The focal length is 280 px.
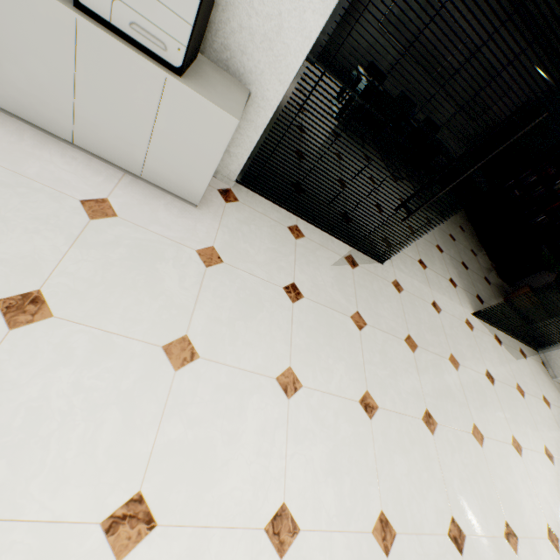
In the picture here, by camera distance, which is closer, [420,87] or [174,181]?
[174,181]

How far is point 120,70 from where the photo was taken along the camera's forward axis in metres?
1.51

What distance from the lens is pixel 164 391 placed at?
1468 mm

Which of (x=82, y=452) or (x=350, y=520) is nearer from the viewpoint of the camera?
(x=82, y=452)

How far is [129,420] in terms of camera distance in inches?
52.1

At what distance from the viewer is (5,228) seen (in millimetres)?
1443

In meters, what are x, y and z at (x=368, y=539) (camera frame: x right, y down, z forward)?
(0.53, 1.54, 1.66)

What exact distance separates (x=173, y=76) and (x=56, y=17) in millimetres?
555

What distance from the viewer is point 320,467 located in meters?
1.72

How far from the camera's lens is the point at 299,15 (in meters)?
1.67

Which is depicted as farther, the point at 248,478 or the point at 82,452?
the point at 248,478

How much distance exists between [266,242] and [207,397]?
138cm

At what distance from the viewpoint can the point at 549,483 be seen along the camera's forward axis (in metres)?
3.05

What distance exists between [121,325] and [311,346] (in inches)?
51.9

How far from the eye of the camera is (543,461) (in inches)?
127

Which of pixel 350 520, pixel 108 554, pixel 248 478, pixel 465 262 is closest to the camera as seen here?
pixel 108 554

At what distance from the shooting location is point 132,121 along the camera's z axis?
172cm

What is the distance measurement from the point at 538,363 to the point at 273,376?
5319 mm

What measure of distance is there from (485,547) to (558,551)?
1.18 metres

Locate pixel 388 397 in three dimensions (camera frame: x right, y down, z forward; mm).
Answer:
(907, 988, 2350)

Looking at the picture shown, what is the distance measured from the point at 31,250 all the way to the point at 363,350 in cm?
240

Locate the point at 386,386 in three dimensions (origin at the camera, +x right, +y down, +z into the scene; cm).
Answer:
(91, 91, 241)

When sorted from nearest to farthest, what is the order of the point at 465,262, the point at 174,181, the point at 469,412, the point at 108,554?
the point at 108,554 < the point at 174,181 < the point at 469,412 < the point at 465,262
